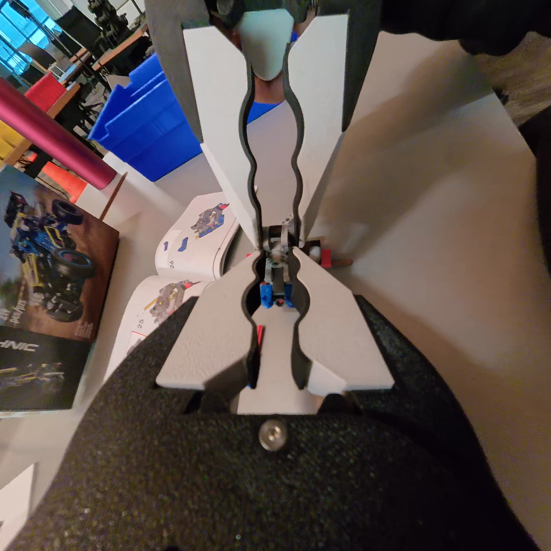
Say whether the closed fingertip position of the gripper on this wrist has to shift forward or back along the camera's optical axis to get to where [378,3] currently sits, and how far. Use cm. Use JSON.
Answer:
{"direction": "back", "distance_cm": 6.1}

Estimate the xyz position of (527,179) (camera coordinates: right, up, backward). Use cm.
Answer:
(17.6, 6.7, -16.2)

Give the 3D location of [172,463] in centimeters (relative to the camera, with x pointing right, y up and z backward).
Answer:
(-2.0, -3.7, -4.6)

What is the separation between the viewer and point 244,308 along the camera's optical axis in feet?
0.296

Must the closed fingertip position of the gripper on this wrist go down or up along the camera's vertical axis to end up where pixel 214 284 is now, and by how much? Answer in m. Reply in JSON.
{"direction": "down", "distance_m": 0.019}

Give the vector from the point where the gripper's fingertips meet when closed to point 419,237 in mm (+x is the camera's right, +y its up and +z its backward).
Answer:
(109, 14, -23)

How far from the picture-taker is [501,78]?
1.096 metres

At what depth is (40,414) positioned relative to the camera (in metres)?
0.264

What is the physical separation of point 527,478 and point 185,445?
0.512ft

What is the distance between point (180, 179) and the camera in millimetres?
385

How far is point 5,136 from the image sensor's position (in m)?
1.281

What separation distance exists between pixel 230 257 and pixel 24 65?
287.45 inches

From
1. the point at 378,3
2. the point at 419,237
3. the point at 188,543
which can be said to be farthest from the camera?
the point at 419,237

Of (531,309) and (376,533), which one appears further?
(531,309)

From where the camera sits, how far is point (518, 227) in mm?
151

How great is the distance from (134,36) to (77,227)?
306.3 cm

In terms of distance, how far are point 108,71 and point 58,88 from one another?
4.826 ft

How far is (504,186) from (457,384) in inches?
5.71

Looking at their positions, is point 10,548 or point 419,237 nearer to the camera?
point 10,548

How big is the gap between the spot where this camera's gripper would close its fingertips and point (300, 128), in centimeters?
7.1

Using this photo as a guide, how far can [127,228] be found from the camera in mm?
385

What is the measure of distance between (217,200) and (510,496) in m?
0.339

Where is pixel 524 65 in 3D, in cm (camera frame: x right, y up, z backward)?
(115.5, 97.5, -107.4)

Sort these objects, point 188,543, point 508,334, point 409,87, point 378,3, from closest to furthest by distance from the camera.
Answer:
point 188,543, point 378,3, point 508,334, point 409,87

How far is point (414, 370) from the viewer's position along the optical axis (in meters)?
0.068

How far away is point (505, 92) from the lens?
1048 millimetres

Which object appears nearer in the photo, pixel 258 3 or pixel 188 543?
pixel 188 543
